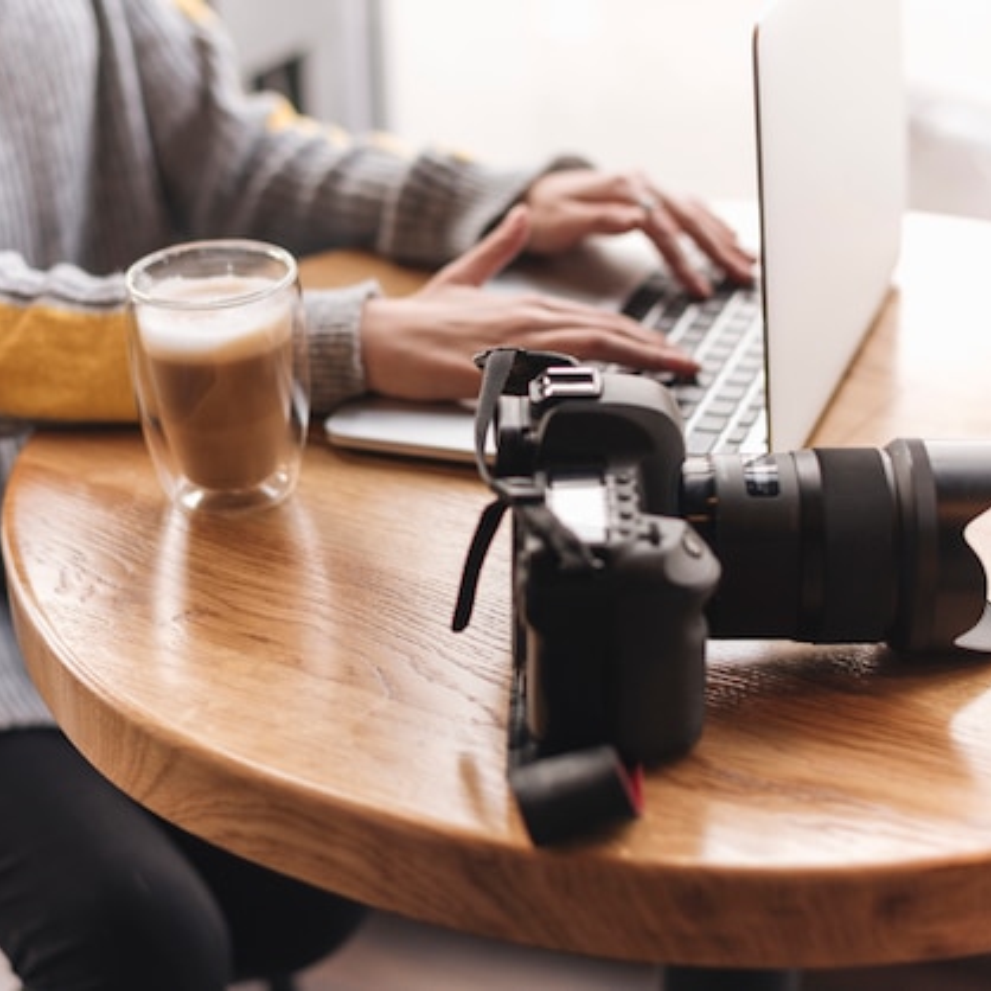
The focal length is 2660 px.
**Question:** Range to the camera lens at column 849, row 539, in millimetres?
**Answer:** 1164 millimetres

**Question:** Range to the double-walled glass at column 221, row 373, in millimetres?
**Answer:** 1335 millimetres

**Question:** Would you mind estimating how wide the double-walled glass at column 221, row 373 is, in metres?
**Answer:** 0.088 metres

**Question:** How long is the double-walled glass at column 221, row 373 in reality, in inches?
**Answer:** 5.4 inches

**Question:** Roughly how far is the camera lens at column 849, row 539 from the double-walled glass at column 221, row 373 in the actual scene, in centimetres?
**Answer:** 34.7 centimetres

